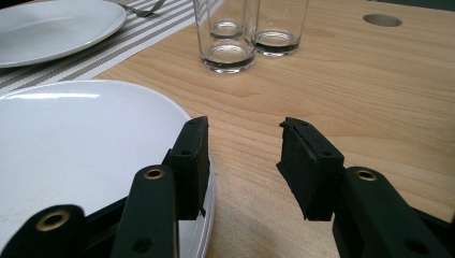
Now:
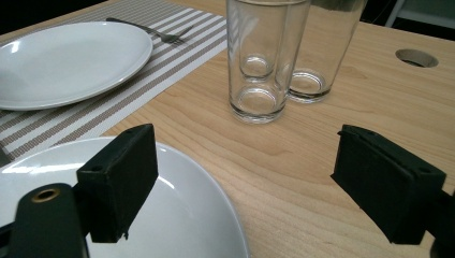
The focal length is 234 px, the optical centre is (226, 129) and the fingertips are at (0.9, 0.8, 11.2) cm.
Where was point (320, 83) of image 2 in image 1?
[289, 39]
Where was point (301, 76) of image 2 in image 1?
[271, 35]
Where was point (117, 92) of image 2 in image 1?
[89, 57]
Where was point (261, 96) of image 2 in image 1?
[231, 51]
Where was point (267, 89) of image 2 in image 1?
[237, 45]
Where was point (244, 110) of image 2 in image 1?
[213, 60]
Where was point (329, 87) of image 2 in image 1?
[297, 42]
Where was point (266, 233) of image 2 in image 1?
[232, 156]
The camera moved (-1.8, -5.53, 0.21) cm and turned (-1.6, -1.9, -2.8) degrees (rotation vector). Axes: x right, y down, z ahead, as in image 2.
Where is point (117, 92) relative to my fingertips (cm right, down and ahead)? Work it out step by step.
Same point in image 1: (89, 57)
Lens distortion: small
With the camera's turn undone = (89, 57) rotated by (1.6, 1.9, 2.8) degrees = (102, 45)
Disparity in y = 45 - 92 = -47 px
Pixels from centre = 45 - 129 = -84 px
Depth = (focal length * move down - pixels from centre * move ahead) / disparity = (234 * (-5.53) - (-84) * 0.21) / (-47) = (-1294.02 - (-17.64)) / (-47) = -1276.38 / (-47) = 27.2 cm
Right of the camera = (x - centre x) * depth / focal length = (117 - 226) * 27.2 / 234 = -12.7 cm
Down from the camera = (y - centre y) * depth / focal length = (92 - 129) * 27.2 / 234 = -4.3 cm
Offset = (right, down, depth) - fingertips = (-12.7, -4.3, 27.2) - (0.9, 0.8, 11.2) = (-13.6, -5.1, 16.0) cm
If I closed now, would that point be between the fingertips? no
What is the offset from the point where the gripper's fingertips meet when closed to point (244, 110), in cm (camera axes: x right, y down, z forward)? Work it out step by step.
Same point in image 1: (213, 60)
Lens distortion: small
With the camera's turn undone = (213, 60) rotated by (1.6, 1.9, 2.8) degrees = (224, 53)
Disparity in y = 53 - 110 = -57 px
Pixels from centre = 53 - 129 = -76 px
Depth = (focal length * move down - pixels from centre * move ahead) / disparity = (234 * (-5.53) - (-76) * 0.21) / (-57) = (-1294.02 - (-15.96)) / (-57) = -1278.06 / (-57) = 22.4 cm
Right of the camera = (x - centre x) * depth / focal length = (244 - 226) * 22.4 / 234 = 1.7 cm
Down from the camera = (y - centre y) * depth / focal length = (110 - 129) * 22.4 / 234 = -1.8 cm
Offset = (right, down, depth) - fingertips = (1.7, -1.8, 22.4) - (0.9, 0.8, 11.2) = (0.8, -2.6, 11.2) cm
If I closed now, would that point be between the fingertips? no
